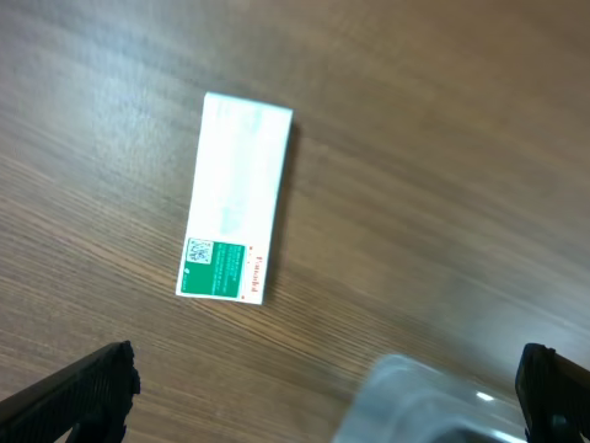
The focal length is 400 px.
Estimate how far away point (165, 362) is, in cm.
26.6
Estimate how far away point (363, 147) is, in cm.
27.7
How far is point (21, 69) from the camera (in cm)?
24.2
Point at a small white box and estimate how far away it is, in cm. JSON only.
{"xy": [245, 129], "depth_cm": 23.6}
